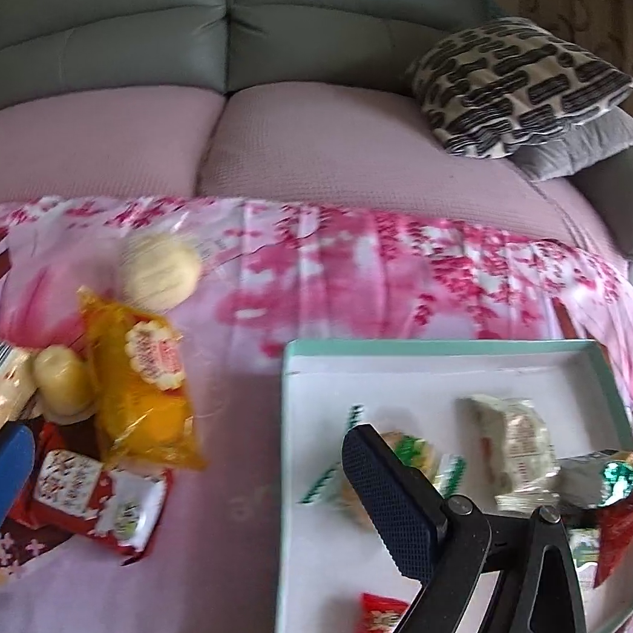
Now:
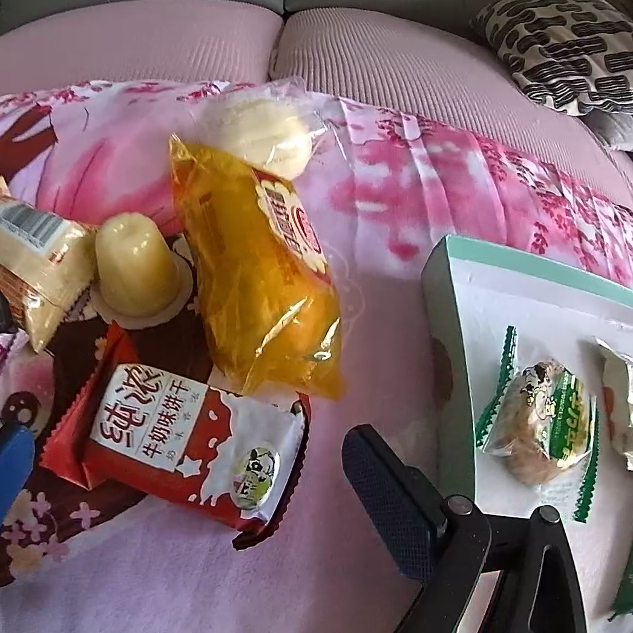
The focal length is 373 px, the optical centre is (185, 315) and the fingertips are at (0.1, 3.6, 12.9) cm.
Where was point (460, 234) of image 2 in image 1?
[329, 326]
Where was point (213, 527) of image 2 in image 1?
[116, 554]
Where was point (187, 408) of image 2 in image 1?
[89, 478]
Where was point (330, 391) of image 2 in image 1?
[194, 465]
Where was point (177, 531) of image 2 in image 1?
[93, 557]
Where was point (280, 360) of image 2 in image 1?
[143, 449]
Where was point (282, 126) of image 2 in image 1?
[169, 261]
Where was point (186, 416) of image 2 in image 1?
[88, 483]
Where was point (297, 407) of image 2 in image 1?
[160, 477]
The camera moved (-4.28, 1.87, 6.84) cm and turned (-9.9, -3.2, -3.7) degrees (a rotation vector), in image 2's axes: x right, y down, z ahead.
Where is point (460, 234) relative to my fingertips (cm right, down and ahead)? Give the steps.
In image 1: (329, 326)
Lens distortion: too large to triangulate
Depth by eye ≈ 16.7 cm
Right of the camera ≈ 15.7 cm
Down from the camera ≈ -4.7 cm
From the fingertips = (right, down, depth) - fingertips = (15.7, -4.7, 16.7) - (0.1, 3.6, 12.9) = (15.6, -8.3, 3.8) cm
Between the fingers? no
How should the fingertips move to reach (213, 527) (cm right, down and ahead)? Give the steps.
In image 1: (116, 554)
Lens distortion: too large to triangulate
Depth by eye ≈ 11.3 cm
Right of the camera ≈ 1.0 cm
Down from the camera ≈ 7.2 cm
From the fingertips = (right, down, depth) - fingertips = (1.0, 7.2, 11.3) - (0.1, 3.6, 12.9) = (0.9, 3.6, -1.6) cm
Between the fingers? no
